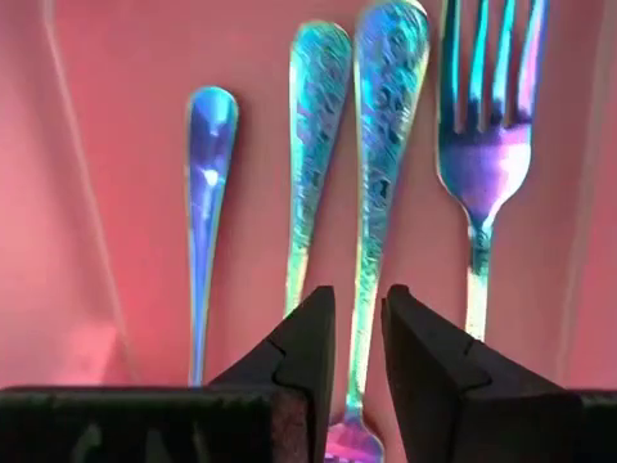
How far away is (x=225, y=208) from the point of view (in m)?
0.145

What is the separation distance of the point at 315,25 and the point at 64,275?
129 millimetres

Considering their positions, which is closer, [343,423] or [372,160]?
[372,160]

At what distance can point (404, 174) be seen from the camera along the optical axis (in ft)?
0.412

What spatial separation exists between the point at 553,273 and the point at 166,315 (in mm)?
137

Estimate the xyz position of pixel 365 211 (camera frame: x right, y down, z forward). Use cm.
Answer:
(1.8, -0.6, 13.0)

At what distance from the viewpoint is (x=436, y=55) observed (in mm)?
113

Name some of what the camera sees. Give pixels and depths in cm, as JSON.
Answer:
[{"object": "pink tray", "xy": [18, 193], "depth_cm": 14.6}]

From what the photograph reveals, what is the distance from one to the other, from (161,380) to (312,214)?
4.03 inches

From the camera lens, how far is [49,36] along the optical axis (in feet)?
0.469

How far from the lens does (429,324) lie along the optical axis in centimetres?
8.0

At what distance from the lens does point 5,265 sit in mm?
141

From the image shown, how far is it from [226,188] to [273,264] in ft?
0.099

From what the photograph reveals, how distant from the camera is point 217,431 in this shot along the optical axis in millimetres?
35

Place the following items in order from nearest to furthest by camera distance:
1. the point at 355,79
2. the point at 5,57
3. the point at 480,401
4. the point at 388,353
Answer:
1. the point at 480,401
2. the point at 388,353
3. the point at 355,79
4. the point at 5,57

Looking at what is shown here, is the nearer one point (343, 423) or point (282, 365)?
point (282, 365)

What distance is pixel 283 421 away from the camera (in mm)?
36

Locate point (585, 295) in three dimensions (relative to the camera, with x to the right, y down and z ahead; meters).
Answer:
(0.082, 0.019, 0.122)
